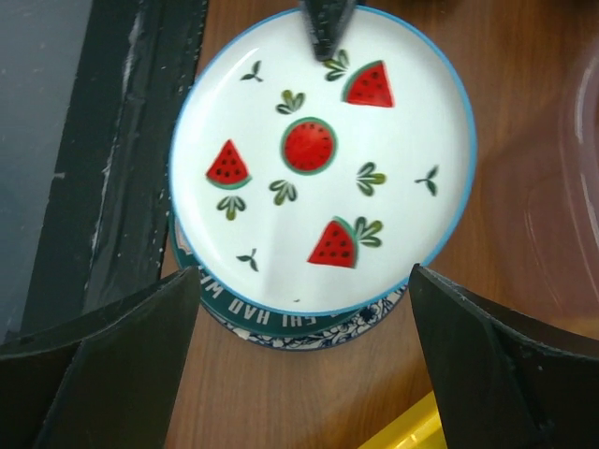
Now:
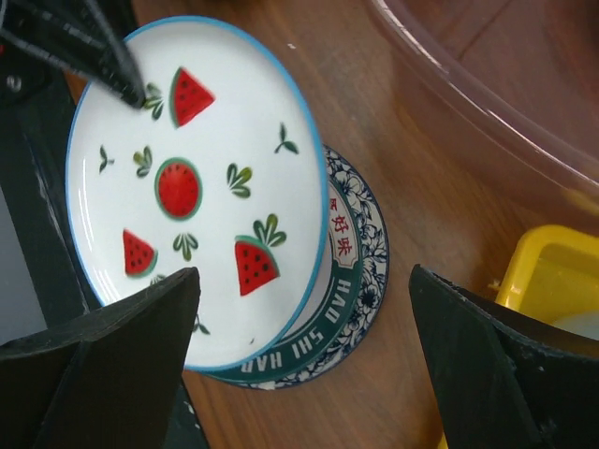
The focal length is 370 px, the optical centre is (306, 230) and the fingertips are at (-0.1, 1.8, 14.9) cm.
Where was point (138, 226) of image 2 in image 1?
[246, 147]
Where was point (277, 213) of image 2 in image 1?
[384, 224]
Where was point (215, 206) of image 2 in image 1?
[334, 182]
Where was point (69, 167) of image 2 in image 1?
[222, 55]
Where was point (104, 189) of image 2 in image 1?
[237, 95]
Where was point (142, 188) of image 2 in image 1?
[274, 121]
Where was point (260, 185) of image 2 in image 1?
[385, 195]
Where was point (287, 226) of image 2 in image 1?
[386, 238]
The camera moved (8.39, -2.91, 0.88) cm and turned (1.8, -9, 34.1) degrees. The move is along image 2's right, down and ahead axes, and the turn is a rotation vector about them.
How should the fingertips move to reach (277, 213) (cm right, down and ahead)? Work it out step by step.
Match in image 1: (384, 224)
Lens distortion: small
Corrected for the turn = (384, 224) rotated by (-1.8, 9, -34.1) degrees = (429, 173)
Shift in x = 429 - 277 = 152 px
Pixels from centre = 429 - 306 = 123 px
Depth = (focal length * move right - pixels from centre * move ahead) / shift = (370 * 8.39 - 123 * 0.88) / 152 = (3104.3 - 108.24) / 152 = 2996.06 / 152 = 19.7 cm
Right of the camera = (x - centre x) * depth / focal length = (277 - 306) * 19.7 / 370 = -1.5 cm
Down from the camera = (y - centre y) * depth / focal length = (213 - 230) * 19.7 / 370 = -0.9 cm
From the fingertips = (right, down, depth) - fingertips = (-1.5, -0.9, 19.7) - (-0.1, 1.8, 14.9) = (-1.4, -2.7, 4.8) cm
If I closed now, would that point be between the fingertips? no
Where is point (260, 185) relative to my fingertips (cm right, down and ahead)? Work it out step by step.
Match in image 1: (385, 195)
Lens distortion: small
Corrected for the turn = (385, 195) rotated by (-1.8, 9, -34.1) degrees = (413, 148)
Shift in x = 413 - 260 = 153 px
Pixels from centre = 413 - 306 = 107 px
Depth = (focal length * move right - pixels from centre * move ahead) / shift = (370 * 8.39 - 107 * 0.88) / 153 = (3104.3 - 94.16) / 153 = 3010.14 / 153 = 19.7 cm
Right of the camera = (x - centre x) * depth / focal length = (260 - 306) * 19.7 / 370 = -2.4 cm
Down from the camera = (y - centre y) * depth / focal length = (185 - 230) * 19.7 / 370 = -2.4 cm
From the fingertips = (right, down, depth) - fingertips = (-2.4, -2.4, 19.7) - (-0.1, 1.8, 14.9) = (-2.3, -4.2, 4.8) cm
If I closed now, would that point be between the fingertips? no
